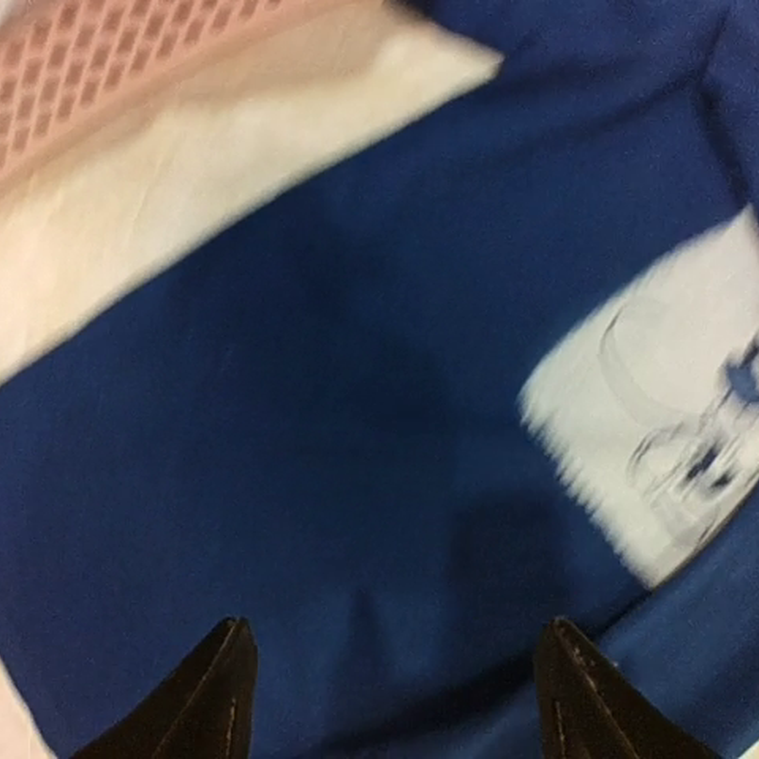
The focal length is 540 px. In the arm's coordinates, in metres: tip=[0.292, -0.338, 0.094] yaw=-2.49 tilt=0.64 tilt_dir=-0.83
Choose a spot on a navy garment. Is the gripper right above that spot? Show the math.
Navy garment: pixel (282, 441)
Going straight down, the gripper lands at: (411, 574)
Offset right in the image ≈ -0.048 m
Offset up in the image ≈ 0.046 m
Image right, in the arm's axes = (cos(yaw), sin(yaw)) = (cos(-2.49), sin(-2.49)) = (-0.795, -0.606)
Image up, in the arm's axes = (-sin(yaw), cos(yaw)) = (0.606, -0.795)
Move = offset right · image right + offset up · image up = -0.048 · (-0.795, -0.606) + 0.046 · (0.606, -0.795) = (0.066, -0.007) m
Goal = tip + move = (0.292, -0.338) + (0.066, -0.007) = (0.358, -0.345) m
Length of the move = √(0.066² + (-0.007)²) = 0.066 m
Lined up (within 0.02 m)? 0.066 ≥ 0.02, so no
